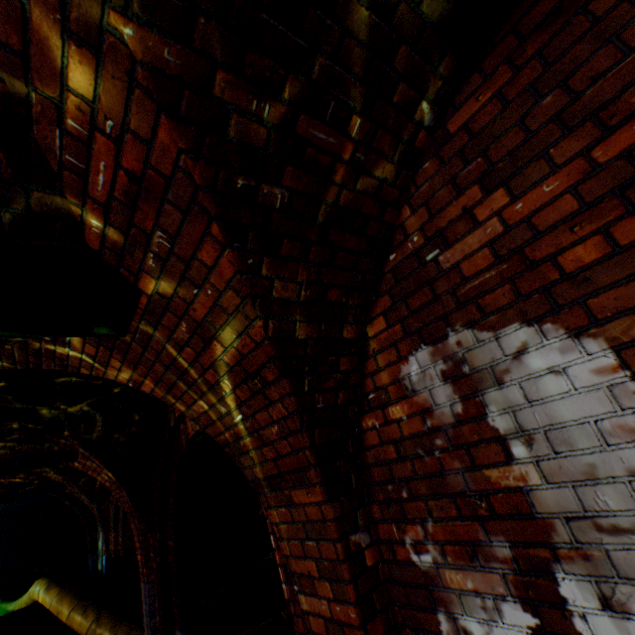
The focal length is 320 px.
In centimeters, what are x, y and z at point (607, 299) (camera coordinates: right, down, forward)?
(95, -6, 104)

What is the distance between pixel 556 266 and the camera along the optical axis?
3.77 feet

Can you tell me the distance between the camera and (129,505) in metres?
5.19

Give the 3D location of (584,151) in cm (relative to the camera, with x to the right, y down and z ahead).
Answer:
(92, -57, 110)

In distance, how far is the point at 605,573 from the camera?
101cm

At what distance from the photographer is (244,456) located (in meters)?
2.08

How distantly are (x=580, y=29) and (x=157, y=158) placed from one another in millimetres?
1552

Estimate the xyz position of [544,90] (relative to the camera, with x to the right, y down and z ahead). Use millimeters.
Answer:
(858, -858, 1201)

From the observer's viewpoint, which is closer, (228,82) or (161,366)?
(228,82)

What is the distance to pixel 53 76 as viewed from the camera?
3.14 ft

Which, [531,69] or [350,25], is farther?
[531,69]

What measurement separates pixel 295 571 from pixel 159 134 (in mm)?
2290

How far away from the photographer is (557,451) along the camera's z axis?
112 centimetres

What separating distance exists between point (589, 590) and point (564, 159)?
1.47 m

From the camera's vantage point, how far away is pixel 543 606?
113cm

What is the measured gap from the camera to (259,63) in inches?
40.9

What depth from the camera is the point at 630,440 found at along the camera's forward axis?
3.22 ft

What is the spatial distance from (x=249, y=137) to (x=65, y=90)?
560 millimetres

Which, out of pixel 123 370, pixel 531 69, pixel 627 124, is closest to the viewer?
pixel 627 124

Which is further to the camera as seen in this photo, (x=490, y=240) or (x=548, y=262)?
(x=490, y=240)

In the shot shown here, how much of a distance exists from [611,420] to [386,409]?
0.92 metres

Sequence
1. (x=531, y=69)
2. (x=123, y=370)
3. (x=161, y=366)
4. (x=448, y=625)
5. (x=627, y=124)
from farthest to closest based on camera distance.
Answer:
(x=123, y=370) → (x=161, y=366) → (x=448, y=625) → (x=531, y=69) → (x=627, y=124)

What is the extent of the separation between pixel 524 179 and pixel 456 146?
372 millimetres
